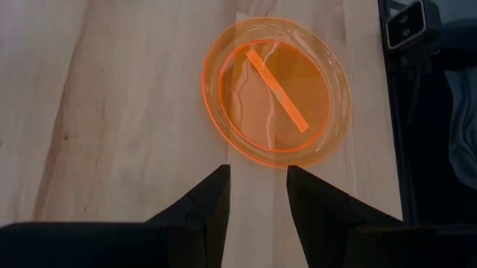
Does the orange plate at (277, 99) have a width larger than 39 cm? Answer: nope
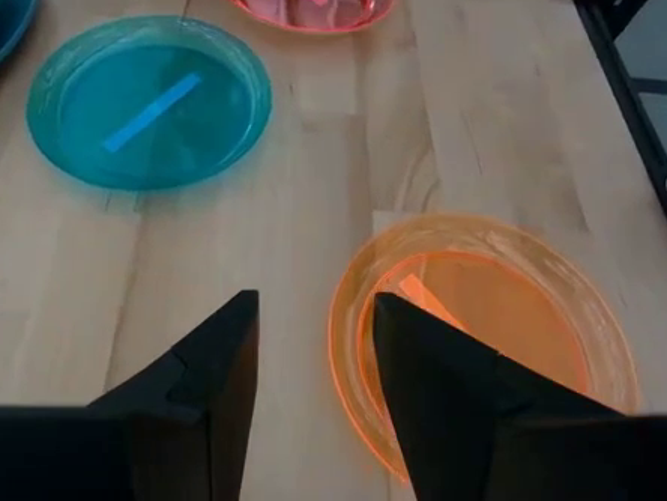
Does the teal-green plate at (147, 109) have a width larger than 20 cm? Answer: nope
